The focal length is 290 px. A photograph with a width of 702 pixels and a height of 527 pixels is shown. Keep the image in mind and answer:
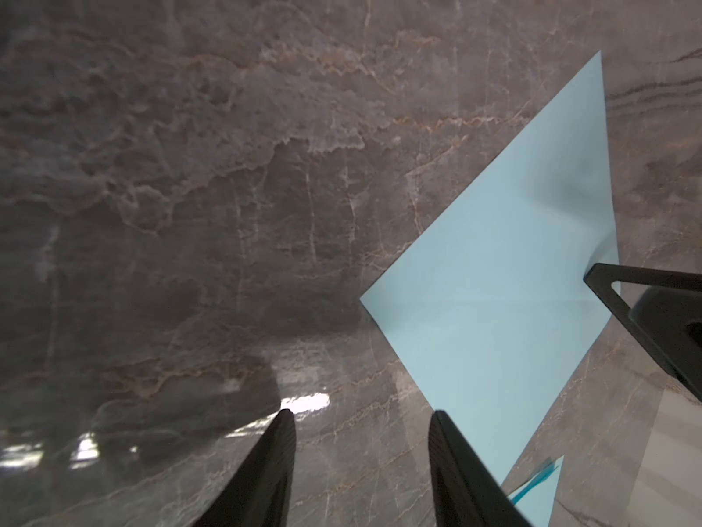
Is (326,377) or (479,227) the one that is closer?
(326,377)

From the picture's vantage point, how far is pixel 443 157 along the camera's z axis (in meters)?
0.118

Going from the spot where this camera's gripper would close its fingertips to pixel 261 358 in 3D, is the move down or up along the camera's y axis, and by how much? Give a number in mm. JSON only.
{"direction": "up", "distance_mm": 20}

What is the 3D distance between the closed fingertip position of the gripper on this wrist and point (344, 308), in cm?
3.7

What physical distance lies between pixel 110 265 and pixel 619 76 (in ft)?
0.872

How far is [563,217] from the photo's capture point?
0.569 ft

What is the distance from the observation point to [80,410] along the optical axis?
0.076 metres

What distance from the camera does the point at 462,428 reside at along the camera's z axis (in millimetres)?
165

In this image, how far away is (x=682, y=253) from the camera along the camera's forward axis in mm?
332

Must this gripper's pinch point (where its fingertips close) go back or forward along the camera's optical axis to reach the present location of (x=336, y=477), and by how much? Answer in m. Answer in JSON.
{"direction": "forward", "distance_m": 0.029}

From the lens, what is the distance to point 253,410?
0.100m

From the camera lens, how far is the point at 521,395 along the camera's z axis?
0.193m

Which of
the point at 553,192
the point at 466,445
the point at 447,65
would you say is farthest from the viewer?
the point at 553,192

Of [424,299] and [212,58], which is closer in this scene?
[212,58]

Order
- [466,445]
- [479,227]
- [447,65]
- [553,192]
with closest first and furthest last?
[466,445] → [447,65] → [479,227] → [553,192]

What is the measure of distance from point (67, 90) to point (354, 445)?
5.46 inches

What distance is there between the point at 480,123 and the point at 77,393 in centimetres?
15.8

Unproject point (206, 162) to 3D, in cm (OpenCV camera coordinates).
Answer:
(-3.8, -2.5, 7.8)

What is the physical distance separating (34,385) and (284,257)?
64 mm

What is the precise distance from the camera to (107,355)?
0.077 meters

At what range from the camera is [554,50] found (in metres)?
0.139

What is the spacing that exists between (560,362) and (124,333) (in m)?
0.259

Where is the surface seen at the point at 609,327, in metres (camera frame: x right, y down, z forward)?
(0.226, 0.053, 0.253)

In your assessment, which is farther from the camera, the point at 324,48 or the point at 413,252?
the point at 413,252

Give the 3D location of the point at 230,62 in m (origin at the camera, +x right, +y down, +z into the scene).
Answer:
(-0.031, -0.049, 0.076)

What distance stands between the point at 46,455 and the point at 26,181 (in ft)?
0.202

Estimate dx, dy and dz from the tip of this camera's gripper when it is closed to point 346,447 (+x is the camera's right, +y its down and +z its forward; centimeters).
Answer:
(-0.4, 2.3, 2.9)
